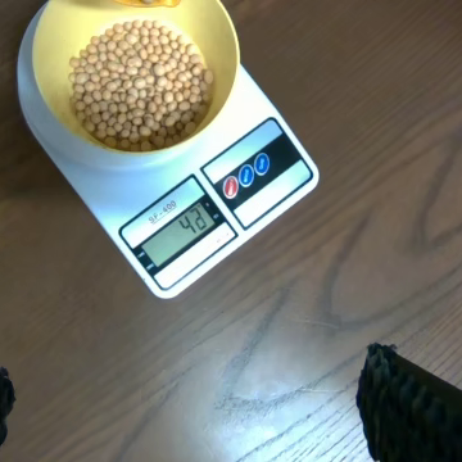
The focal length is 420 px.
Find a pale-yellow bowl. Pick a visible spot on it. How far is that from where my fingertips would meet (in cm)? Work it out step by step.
Where the fingertips would meet: pixel (181, 379), depth: about 9.5 cm
Pale-yellow bowl: pixel (75, 19), depth: about 25.9 cm
Ahead = object depth - fingertip depth = 25.9 - 9.5 = 16.4 cm
Right of the fingertips: about -6.8 cm
Down from the fingertips: about -16.6 cm
Straight-line distance = sqrt(ahead^2 + right^2 + down^2) = sqrt(16.4^2 + (-6.8)^2 + (-16.6)^2) = 24.3 cm
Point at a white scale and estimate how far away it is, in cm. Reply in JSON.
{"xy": [180, 207], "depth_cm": 29.5}
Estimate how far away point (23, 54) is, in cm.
28.3
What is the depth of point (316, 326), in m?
0.315
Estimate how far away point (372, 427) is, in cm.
8.9
